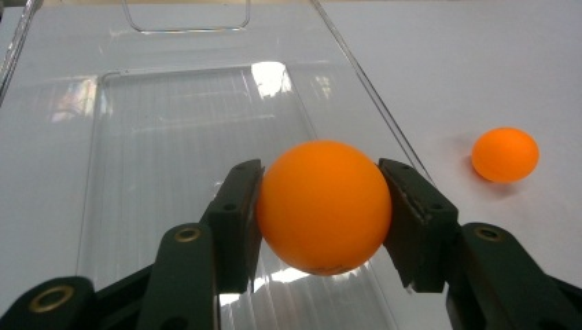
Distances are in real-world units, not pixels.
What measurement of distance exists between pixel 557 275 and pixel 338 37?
26.6 cm

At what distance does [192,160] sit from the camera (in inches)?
8.03

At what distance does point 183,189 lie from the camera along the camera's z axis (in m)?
0.191

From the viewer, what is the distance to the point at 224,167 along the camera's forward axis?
20.4cm

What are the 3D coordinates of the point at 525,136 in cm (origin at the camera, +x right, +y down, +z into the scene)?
(16.1, -2.0, 20.3)

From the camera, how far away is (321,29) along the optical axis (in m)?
0.317

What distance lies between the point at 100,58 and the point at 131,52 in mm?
24

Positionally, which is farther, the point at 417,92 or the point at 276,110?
the point at 417,92

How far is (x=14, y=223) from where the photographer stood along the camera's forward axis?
0.547ft

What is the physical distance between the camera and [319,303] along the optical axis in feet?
0.529

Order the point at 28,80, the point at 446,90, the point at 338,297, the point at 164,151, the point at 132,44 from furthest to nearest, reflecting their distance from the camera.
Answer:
the point at 446,90 > the point at 132,44 > the point at 28,80 > the point at 164,151 > the point at 338,297

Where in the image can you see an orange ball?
(323, 206)

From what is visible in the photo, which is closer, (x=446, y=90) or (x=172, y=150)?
(x=172, y=150)

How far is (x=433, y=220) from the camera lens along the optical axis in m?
0.067

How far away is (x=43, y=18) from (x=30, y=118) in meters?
0.125

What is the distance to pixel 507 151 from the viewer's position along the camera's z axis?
0.658ft

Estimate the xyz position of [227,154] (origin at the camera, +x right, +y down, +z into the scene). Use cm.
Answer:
(-4.5, -0.7, 21.0)

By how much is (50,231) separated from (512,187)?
0.311 meters
